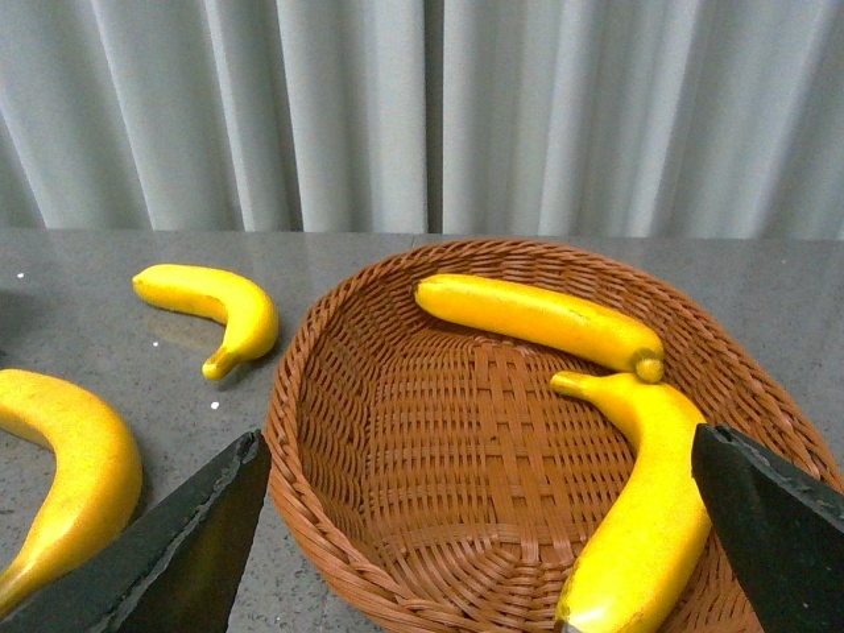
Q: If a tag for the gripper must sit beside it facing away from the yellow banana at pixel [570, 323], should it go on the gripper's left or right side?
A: left
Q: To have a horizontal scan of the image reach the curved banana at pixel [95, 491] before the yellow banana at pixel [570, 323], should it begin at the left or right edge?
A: left
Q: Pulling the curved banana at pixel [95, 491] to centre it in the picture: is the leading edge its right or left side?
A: right
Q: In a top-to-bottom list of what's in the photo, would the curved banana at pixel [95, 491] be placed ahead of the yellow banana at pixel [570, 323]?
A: no
